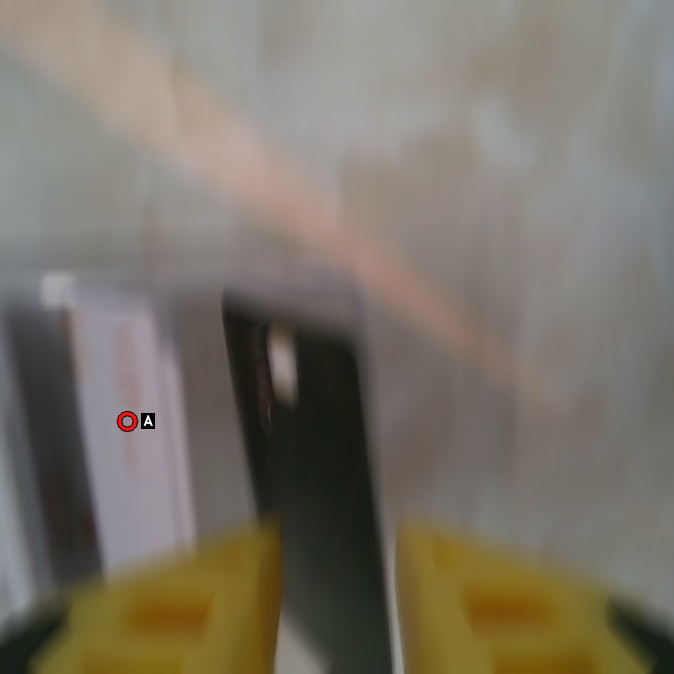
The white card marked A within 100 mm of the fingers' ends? Yes
